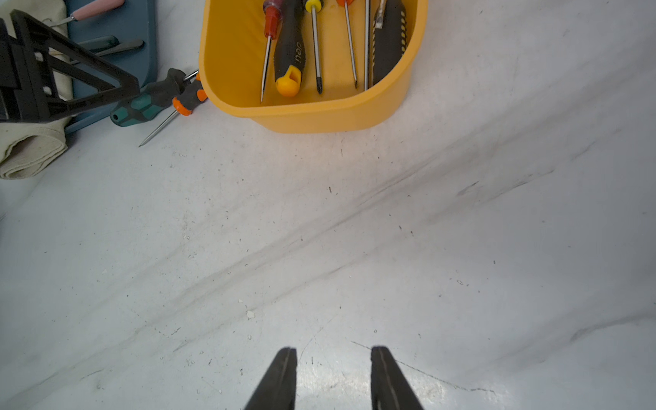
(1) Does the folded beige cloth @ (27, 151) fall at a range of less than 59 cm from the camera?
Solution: Yes.
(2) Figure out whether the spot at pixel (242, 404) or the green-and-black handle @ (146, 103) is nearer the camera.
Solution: The spot at pixel (242, 404).
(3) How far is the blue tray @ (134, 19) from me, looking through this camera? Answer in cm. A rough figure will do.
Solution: 34 cm.
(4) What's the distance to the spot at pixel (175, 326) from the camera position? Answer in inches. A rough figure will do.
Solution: 10 in.
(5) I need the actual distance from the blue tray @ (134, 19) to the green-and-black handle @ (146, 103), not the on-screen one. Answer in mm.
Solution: 144 mm.
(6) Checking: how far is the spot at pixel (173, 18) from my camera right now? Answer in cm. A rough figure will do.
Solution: 32 cm.
